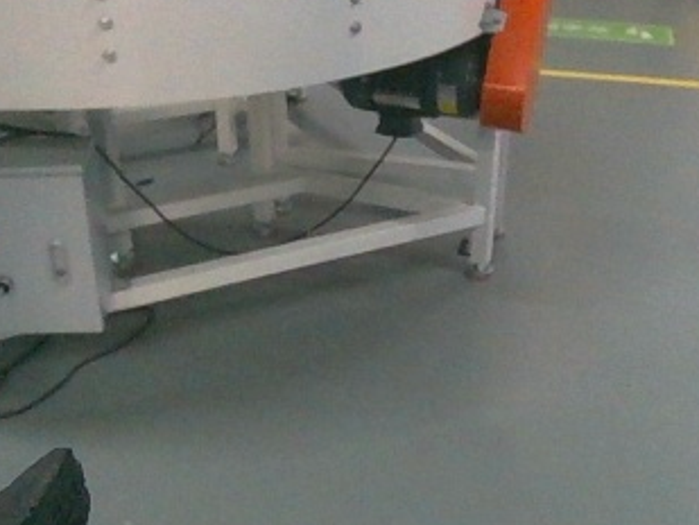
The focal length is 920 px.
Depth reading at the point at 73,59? ~4.3 ft
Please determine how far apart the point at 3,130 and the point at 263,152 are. ~2.2 ft
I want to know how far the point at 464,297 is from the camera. ~6.5 ft
